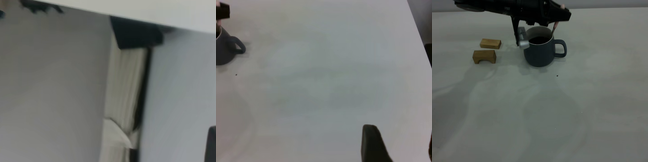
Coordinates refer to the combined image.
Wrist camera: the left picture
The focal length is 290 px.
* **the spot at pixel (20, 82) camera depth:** 134.5cm
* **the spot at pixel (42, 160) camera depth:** 133.5cm
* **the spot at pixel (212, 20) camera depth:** 49.2cm
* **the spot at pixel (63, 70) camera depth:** 136.4cm
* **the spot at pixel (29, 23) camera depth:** 136.5cm
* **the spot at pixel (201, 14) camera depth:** 46.7cm
